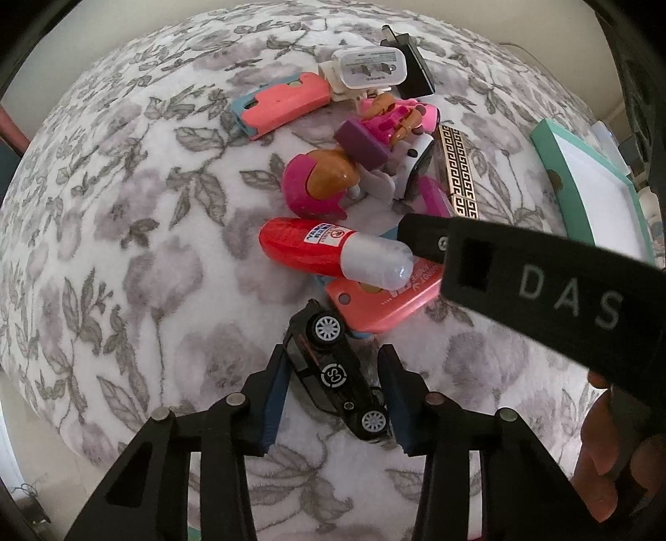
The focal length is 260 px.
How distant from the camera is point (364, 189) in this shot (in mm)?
145

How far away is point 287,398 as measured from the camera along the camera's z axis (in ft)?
0.41

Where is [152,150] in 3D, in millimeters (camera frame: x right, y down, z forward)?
(-147, -111, 149)

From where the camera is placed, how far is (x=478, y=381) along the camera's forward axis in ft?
0.42

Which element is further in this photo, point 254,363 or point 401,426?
point 254,363

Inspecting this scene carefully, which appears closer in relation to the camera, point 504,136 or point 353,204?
point 353,204

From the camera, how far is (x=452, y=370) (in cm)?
13.0

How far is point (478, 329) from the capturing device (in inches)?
5.33

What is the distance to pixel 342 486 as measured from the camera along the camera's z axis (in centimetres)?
11.3

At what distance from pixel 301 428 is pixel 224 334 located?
0.07 meters

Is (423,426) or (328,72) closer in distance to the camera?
(423,426)

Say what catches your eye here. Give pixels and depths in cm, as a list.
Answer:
- black toy car (337, 375): 10.1 cm

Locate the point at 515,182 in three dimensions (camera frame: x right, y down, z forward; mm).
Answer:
(153, -86, 159)

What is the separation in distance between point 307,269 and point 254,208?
0.193 feet

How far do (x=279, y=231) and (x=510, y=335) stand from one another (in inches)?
6.05

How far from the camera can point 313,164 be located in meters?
0.11

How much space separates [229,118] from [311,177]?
118 millimetres

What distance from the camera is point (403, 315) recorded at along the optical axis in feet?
0.37
